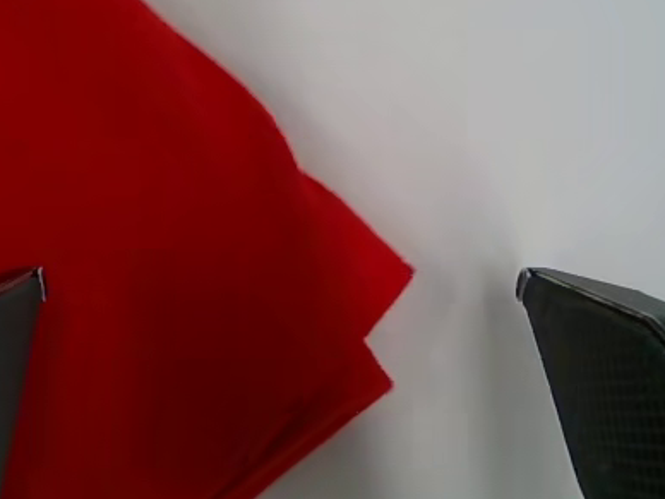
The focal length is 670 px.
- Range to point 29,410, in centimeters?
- around 9.3 centimeters
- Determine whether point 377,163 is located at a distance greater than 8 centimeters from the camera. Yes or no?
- yes
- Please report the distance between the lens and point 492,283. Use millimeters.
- around 112 millimeters
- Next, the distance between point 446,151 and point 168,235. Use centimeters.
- around 4.8 centimeters
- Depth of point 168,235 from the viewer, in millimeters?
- around 101 millimeters
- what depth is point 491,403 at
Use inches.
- around 4.3 inches
